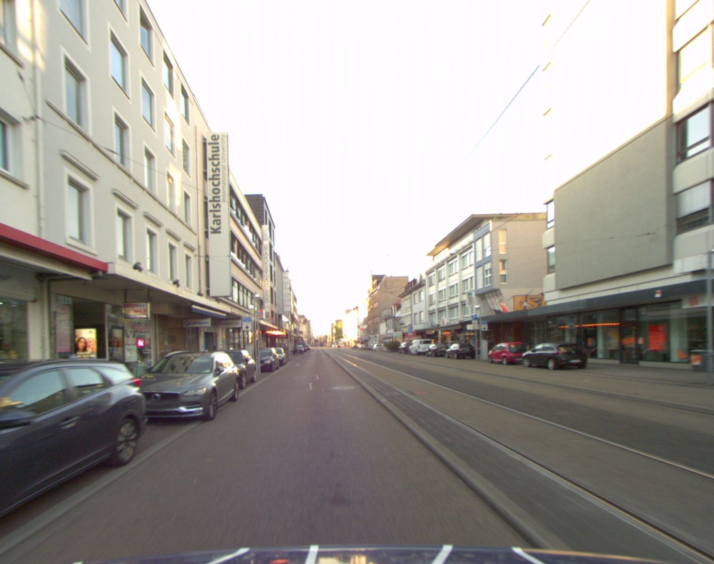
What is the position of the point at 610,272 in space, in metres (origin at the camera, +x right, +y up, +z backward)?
(13.83, 0.30, -23.97)

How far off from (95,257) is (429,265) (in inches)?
2069

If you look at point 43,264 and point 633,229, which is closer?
point 43,264

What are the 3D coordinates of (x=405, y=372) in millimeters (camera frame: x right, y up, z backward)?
(2398, -4645, -20071)

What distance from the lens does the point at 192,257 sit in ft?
69.2

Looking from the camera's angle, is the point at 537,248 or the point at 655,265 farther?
the point at 537,248

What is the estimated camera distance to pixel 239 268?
112 ft

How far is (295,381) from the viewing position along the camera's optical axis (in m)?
17.1

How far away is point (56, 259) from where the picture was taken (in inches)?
292

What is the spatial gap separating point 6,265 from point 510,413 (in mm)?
9979

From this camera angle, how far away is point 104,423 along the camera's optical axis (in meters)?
4.08

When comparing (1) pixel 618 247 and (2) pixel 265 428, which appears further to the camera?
(1) pixel 618 247

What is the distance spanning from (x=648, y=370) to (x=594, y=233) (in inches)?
359

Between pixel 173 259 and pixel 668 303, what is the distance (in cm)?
2365

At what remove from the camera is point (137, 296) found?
1256 cm

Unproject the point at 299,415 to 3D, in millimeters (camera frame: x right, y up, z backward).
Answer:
(-1382, -3161, -8868)

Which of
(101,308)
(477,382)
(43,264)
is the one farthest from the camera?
(477,382)

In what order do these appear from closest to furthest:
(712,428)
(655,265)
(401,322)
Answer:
(712,428), (655,265), (401,322)

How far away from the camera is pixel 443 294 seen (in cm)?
5660

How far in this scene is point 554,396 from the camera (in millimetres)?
10852

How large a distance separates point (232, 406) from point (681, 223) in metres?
21.6

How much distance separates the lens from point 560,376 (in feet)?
60.8

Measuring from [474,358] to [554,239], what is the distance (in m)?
11.6
